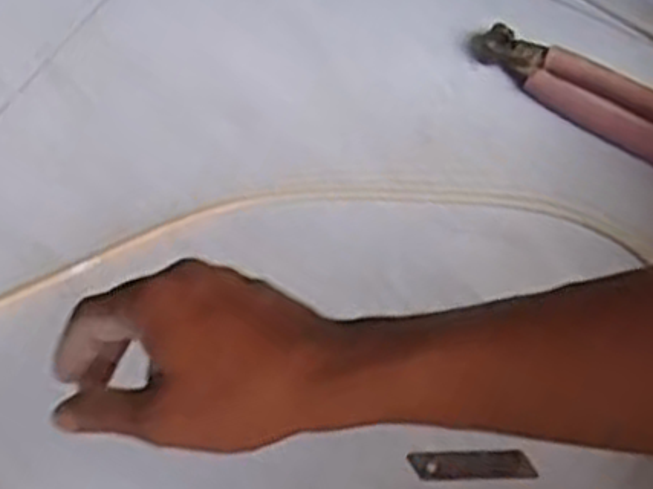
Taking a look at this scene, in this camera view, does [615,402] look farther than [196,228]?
No

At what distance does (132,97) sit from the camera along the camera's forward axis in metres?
0.768

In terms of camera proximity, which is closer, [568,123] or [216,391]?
[216,391]

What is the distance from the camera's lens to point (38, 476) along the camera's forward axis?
63.1cm

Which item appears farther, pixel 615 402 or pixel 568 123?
pixel 568 123

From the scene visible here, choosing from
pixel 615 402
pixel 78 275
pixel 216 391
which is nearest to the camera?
pixel 615 402

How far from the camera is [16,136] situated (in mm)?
756

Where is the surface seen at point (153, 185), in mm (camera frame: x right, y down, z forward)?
(-116, -39, 732)

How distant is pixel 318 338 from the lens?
0.439 metres

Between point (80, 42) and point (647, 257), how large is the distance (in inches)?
16.87

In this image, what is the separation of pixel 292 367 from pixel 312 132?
339 millimetres

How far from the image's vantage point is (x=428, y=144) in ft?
2.391

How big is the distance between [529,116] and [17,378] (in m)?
0.376

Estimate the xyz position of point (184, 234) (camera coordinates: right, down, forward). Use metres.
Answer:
(-0.092, -0.006, 0.700)

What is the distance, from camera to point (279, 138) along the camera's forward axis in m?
0.741

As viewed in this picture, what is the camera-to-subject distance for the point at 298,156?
73.3 centimetres

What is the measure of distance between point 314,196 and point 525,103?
15.8 cm

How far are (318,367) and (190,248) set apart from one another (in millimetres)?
286

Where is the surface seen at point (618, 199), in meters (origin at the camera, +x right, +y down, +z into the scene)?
(0.191, -0.029, 0.695)

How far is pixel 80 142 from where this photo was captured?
0.752 metres

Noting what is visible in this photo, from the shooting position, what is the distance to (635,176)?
70.3cm

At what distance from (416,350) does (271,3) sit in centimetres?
45.4

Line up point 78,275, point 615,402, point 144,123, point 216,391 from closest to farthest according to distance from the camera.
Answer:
point 615,402 → point 216,391 → point 78,275 → point 144,123
